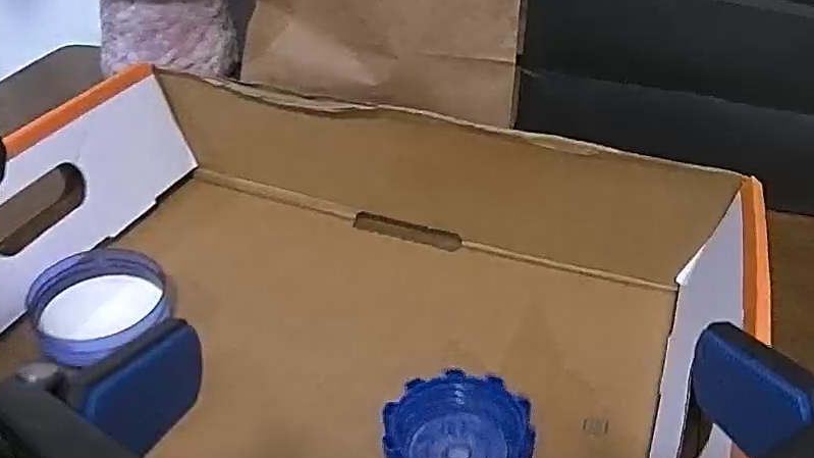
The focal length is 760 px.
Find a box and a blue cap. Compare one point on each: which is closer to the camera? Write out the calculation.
Box: pixel (337, 251), depth ≈ 37.7 cm
Blue cap: pixel (456, 436), depth ≈ 24.8 cm
Compare the depths: 24.8 < 37.7
Closer to the camera: blue cap
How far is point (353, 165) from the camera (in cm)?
39.0
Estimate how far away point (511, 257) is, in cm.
37.7
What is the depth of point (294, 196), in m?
0.411
